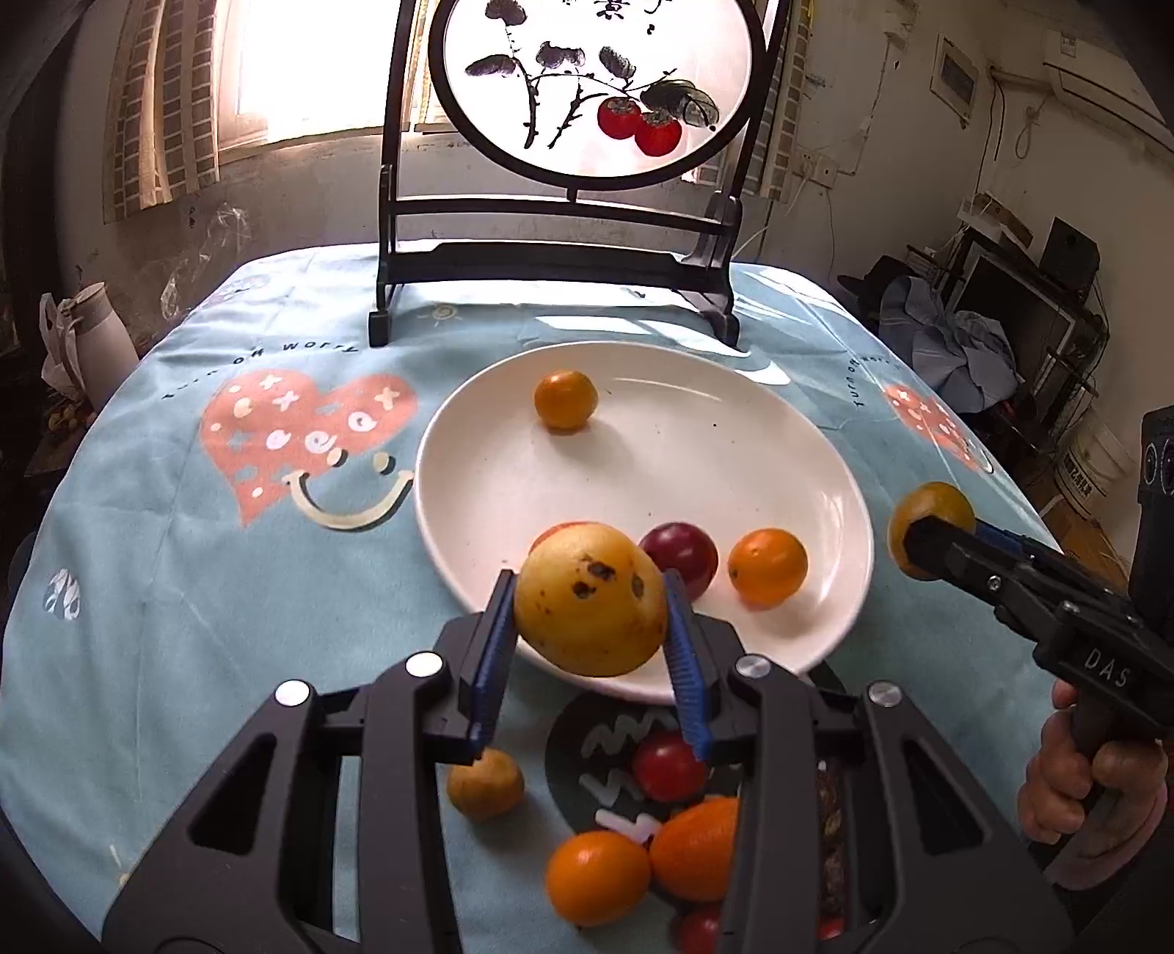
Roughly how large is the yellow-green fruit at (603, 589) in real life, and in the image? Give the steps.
Real span: about 3.5 cm
Opposite edges: (546, 659), (638, 547)
Apparent span = sqrt((638 - 546)^2 + (659 - 547)^2) = 145 px
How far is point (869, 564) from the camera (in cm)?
19.9
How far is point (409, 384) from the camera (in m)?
0.298
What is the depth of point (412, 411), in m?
0.280
